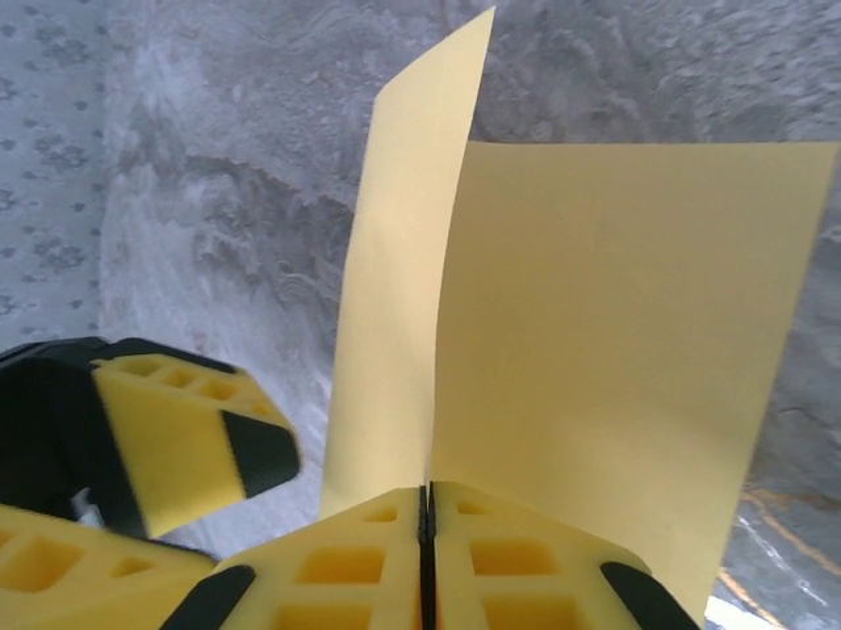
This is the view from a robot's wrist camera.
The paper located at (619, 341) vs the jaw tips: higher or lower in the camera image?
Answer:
higher
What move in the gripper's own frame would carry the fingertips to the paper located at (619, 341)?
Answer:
right by 4.5 centimetres / up by 1.5 centimetres / forward by 3.7 centimetres
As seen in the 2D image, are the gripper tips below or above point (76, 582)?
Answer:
above
